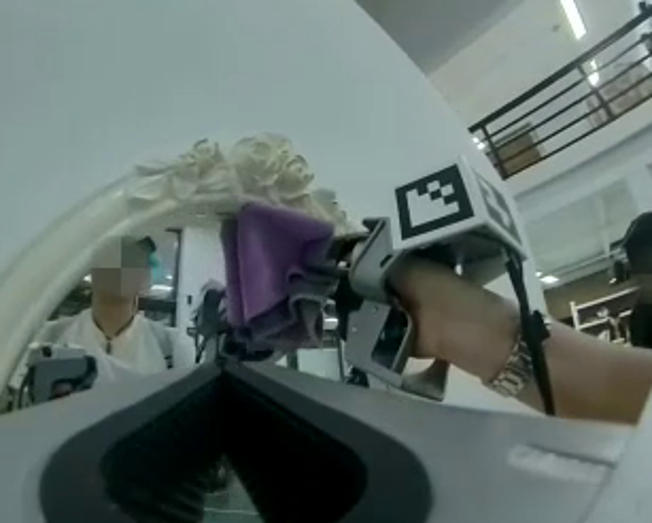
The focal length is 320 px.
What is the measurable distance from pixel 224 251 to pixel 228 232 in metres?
0.021

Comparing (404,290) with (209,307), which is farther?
(209,307)

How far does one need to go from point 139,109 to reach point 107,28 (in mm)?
136

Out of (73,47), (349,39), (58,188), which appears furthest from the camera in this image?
(349,39)

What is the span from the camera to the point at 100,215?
7.98 inches

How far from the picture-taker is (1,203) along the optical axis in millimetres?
150

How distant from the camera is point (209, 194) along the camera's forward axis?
11.30 inches

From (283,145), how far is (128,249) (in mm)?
212

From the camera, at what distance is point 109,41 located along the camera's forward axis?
252 mm

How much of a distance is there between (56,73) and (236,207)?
235mm

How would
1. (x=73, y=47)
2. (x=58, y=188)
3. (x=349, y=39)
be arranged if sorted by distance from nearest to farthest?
(x=58, y=188), (x=73, y=47), (x=349, y=39)

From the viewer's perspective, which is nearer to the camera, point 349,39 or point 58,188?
point 58,188

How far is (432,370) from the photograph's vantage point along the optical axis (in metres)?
0.268

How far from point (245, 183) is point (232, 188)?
17 mm

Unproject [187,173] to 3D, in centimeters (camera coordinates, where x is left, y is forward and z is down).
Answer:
(12.3, 26.5, -8.0)

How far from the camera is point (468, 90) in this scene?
4473 millimetres

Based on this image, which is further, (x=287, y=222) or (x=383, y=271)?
(x=287, y=222)

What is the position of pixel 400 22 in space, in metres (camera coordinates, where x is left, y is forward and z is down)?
(-1.272, 3.967, -3.258)

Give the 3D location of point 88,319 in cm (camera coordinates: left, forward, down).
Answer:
(18.5, 21.1, 5.5)

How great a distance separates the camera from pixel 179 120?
11.54 inches

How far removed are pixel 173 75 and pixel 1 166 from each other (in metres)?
0.229

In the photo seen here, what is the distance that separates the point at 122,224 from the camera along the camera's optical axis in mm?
217

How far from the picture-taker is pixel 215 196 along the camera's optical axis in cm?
29.2
